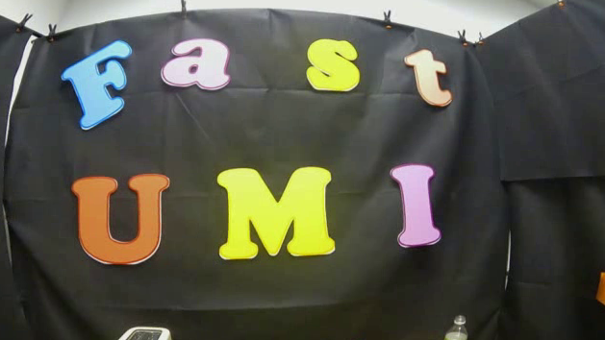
Input: which one is more distant the spot at pixel column 51, row 224 or the spot at pixel column 443, row 266
Output: the spot at pixel column 443, row 266
Input: The spot at pixel column 210, row 156 — depth?
Output: approx. 86.2 centimeters
Input: The spot at pixel column 294, row 237 is how far from the spot at pixel column 210, row 156?
Output: approx. 36.5 centimeters
Input: Give me the direct distance from the spot at pixel column 51, row 224 to the spot at pixel column 40, row 133.
Output: approx. 34.3 centimeters
Input: camera-to-spot at pixel column 158, row 88 minus camera-to-spot at pixel column 225, row 325?
Output: approx. 11.5 centimeters
Input: Between the spot at pixel column 225, row 325 and the spot at pixel column 443, row 266, what's the distance?
Output: approx. 73.8 centimeters
Input: I'd like the distance from the camera to the spot at pixel column 40, row 133.
Output: approx. 72.5 centimeters
